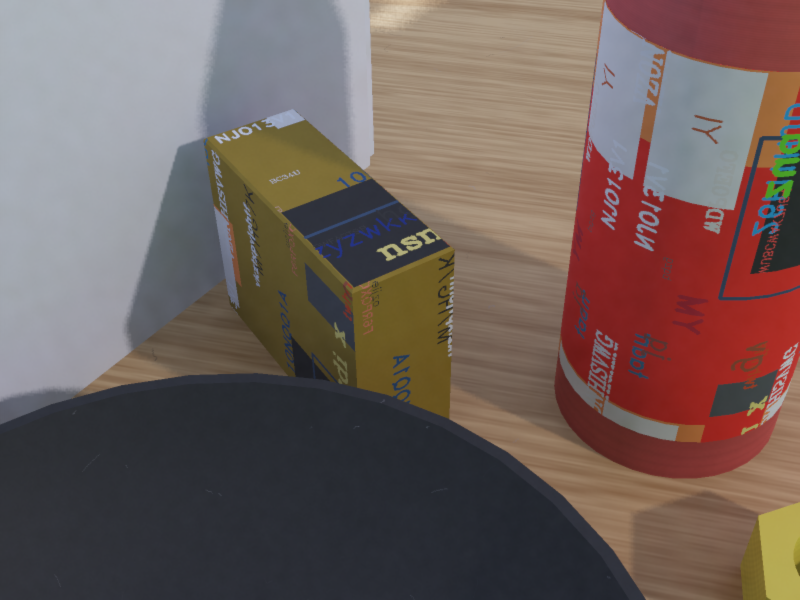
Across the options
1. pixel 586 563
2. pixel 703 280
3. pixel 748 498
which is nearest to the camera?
pixel 586 563

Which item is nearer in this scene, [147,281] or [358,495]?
[358,495]

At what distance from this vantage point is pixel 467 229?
35.8 centimetres

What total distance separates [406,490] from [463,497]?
0.048 ft

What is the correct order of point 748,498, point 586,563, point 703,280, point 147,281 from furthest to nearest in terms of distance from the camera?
point 147,281
point 748,498
point 703,280
point 586,563

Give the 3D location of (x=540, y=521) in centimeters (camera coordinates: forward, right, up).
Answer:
(21.5, 3.0, -4.7)

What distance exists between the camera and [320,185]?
10.52 inches

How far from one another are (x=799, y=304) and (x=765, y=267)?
0.02 m

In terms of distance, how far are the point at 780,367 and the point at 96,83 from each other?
0.619ft

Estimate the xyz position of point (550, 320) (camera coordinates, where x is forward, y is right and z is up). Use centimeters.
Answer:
(32.1, 4.8, -0.7)

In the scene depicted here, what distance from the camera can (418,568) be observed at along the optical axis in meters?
0.23

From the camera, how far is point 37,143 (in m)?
0.25

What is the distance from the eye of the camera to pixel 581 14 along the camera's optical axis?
486mm

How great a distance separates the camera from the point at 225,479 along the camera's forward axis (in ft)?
0.80

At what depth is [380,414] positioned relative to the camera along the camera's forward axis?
23.6cm

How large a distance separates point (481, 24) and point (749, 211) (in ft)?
0.95

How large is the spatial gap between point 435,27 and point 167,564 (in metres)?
0.31

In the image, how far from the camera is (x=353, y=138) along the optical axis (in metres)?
0.37

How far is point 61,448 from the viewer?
0.24 metres

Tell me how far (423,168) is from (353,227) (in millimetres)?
140

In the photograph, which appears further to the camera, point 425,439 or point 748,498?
point 748,498

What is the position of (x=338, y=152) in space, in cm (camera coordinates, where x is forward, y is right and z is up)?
(27.9, -1.7, 4.1)

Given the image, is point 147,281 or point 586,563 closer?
point 586,563
